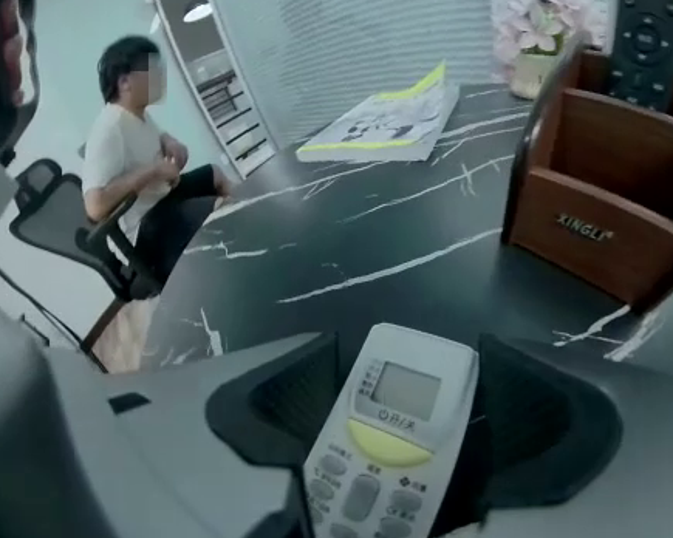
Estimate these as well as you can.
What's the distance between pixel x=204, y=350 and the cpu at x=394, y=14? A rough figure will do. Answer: I can't see the cpu here.
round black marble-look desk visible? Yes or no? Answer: yes
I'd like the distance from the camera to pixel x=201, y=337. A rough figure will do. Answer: About 183 millimeters from the camera.
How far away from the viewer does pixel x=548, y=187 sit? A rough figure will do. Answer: It's 76 millimeters away.
